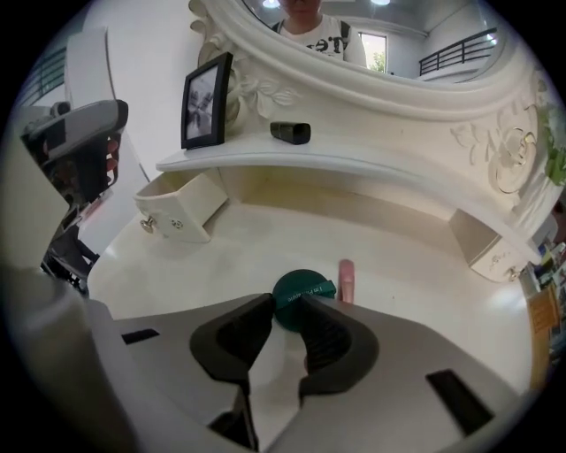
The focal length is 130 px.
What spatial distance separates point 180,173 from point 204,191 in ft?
0.431

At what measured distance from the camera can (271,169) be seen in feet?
0.819

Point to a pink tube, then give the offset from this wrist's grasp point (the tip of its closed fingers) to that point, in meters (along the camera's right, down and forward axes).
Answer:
(347, 280), offset (0.065, -0.004, 0.007)

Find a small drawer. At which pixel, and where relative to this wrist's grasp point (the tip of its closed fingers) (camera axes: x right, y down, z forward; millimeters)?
(181,209), offset (-102, -72, 15)

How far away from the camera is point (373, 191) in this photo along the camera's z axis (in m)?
0.199

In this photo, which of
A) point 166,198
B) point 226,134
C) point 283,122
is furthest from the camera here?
point 226,134

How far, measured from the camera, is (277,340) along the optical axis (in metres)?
0.089

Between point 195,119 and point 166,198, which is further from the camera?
point 195,119

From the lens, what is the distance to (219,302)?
0.375 feet

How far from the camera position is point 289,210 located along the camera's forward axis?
0.636 feet

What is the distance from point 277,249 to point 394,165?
0.142 metres

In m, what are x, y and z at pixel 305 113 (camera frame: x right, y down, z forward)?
(0.032, -0.170, 0.163)

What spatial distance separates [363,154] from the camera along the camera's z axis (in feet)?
0.339

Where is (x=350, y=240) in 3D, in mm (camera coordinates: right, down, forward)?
(80, 15, 151)

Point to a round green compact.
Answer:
(298, 292)

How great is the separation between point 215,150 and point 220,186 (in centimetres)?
5.0

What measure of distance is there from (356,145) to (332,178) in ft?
0.294

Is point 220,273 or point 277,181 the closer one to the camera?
point 220,273

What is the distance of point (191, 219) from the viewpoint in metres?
0.135

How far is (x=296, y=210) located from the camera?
193 mm
